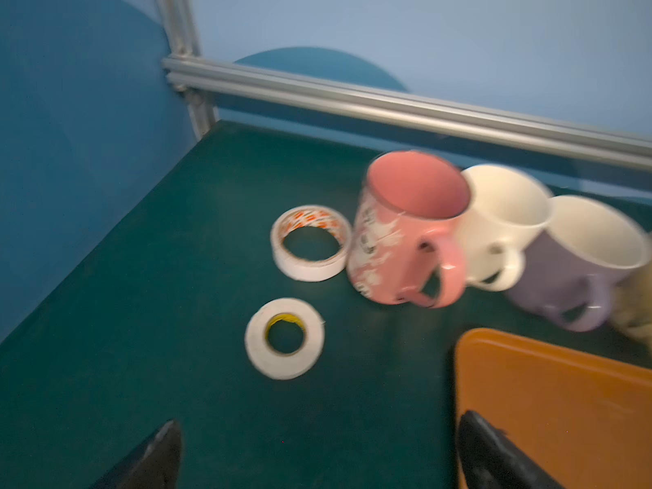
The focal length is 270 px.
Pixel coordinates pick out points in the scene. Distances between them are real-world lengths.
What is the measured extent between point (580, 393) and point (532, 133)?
1.019ft

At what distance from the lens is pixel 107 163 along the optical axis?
0.35m

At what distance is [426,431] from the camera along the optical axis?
0.719 ft

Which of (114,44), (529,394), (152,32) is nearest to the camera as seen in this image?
(529,394)

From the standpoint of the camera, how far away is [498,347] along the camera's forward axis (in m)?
0.27

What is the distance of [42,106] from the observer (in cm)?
27.6

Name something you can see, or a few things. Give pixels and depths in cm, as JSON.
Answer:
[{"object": "frame rail", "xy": [398, 106], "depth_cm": 40.9}, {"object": "tape roll", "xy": [255, 343], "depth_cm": 24.3}]

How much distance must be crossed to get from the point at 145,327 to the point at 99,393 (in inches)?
2.28

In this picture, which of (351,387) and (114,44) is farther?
(114,44)

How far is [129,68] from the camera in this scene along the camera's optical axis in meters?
0.37

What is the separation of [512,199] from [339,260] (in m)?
0.20

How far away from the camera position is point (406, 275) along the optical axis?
0.26 m

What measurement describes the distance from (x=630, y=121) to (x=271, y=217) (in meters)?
0.48

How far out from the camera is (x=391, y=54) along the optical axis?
392 mm

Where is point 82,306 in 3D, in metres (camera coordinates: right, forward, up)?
(-0.238, 0.256, -0.057)

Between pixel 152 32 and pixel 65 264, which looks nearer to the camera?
pixel 65 264

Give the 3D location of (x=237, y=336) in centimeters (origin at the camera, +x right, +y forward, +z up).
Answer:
(-8.5, 25.3, -8.3)

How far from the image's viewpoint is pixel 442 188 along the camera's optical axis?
10.32 inches
